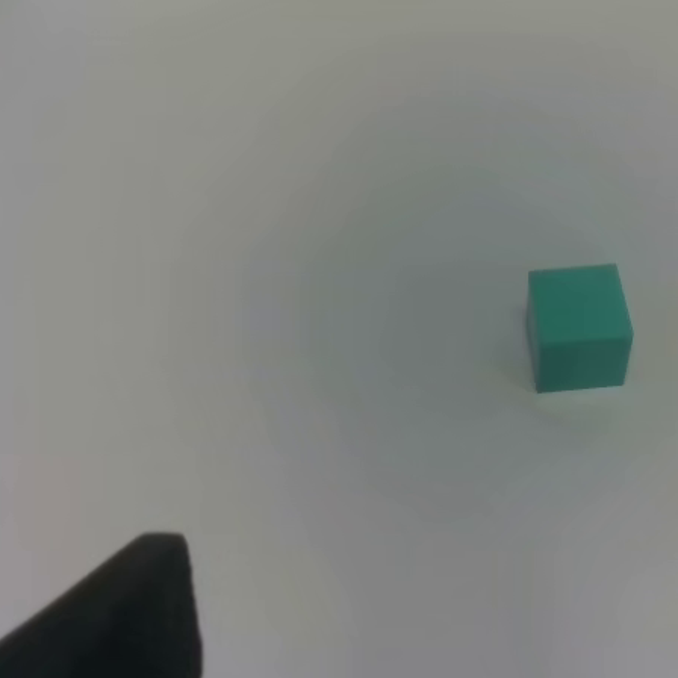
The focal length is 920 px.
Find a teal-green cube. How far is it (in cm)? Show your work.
Location: (580, 324)
Endpoints: (574, 269), (584, 388)
Size in pixels = sqrt((584 - 574)^2 + (388 - 269)^2) = 119 px
Physical size ≈ 5.5 cm
Distance from the camera = focal length * physical size / size in pixels = 920 * 5.5 / 119 = 42.5 cm
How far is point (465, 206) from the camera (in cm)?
49.2
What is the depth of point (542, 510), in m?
0.390
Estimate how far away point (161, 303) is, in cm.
45.8
